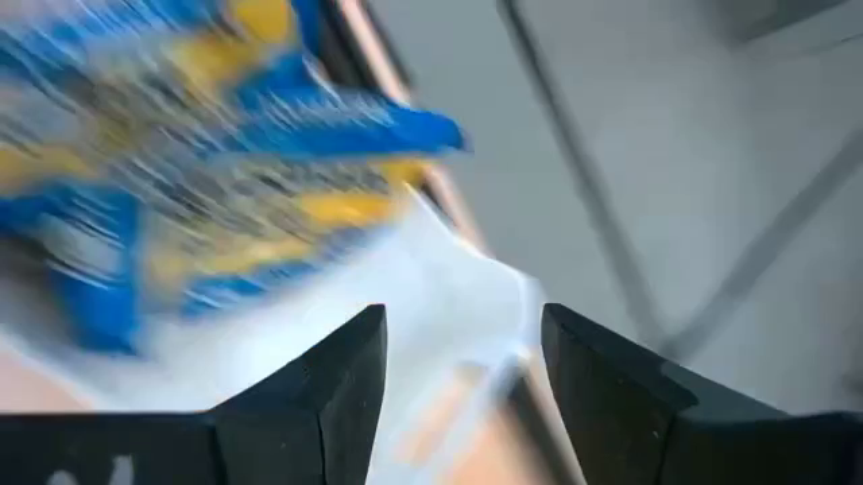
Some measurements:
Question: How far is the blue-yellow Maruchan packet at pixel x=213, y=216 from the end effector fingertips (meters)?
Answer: 0.119 meters

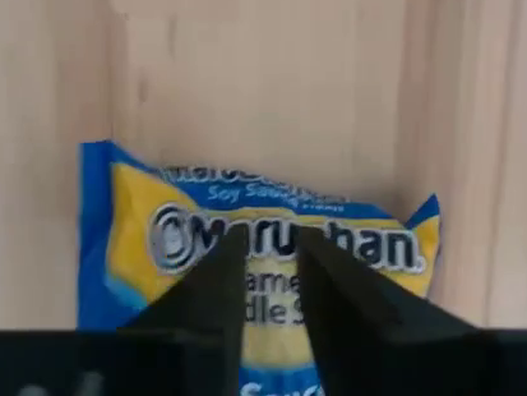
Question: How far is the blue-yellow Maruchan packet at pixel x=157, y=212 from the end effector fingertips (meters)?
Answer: 0.042 meters

